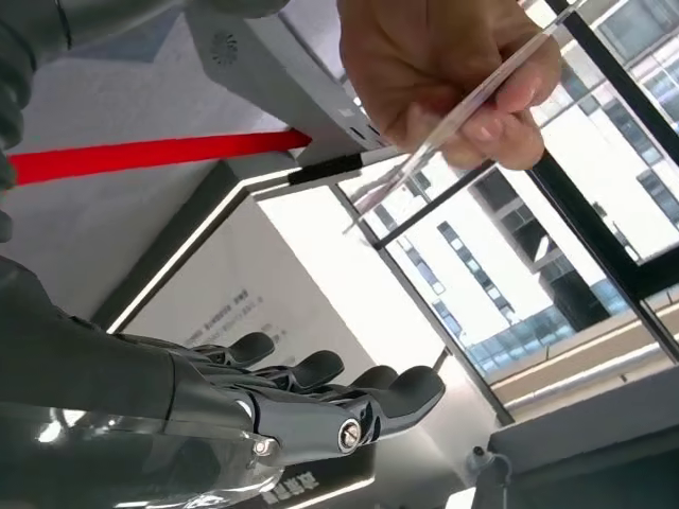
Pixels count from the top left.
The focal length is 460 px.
Estimate depth: point (264, 228). Report lengths in m.

3.24 m

What's the range from the camera to point (545, 171) in m?

3.39 m

please estimate depth for point (251, 231)
Report lengths in m.

3.27 m

Could you tell me how far apart point (285, 256) and point (580, 216) really are in m?

2.12 m

I'd like the distance from the camera to point (129, 155). Report lengths in m.

0.80 m

